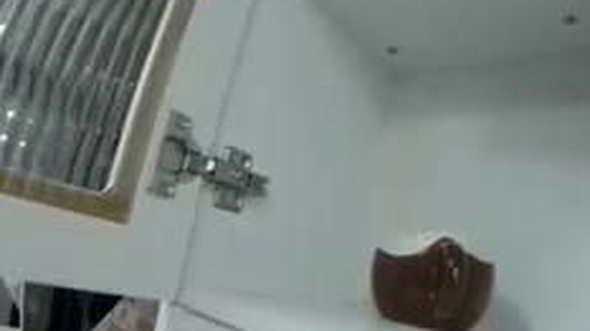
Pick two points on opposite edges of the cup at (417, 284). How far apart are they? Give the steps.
Actual span ≈ 9.1 cm
Endpoints: (370, 284), (492, 284)
Apparent span = 492 - 370 = 122 px
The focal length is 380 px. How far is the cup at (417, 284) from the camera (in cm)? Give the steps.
Distance = focal length × actual span / apparent span = 380 × 9.1 / 122 = 28.3 cm
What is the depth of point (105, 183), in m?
0.22
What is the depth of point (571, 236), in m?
0.32
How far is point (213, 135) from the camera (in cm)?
28.4
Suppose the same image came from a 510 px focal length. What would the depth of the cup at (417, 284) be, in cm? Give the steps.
Distance = focal length × actual span / apparent span = 510 × 9.1 / 122 = 38.0 cm
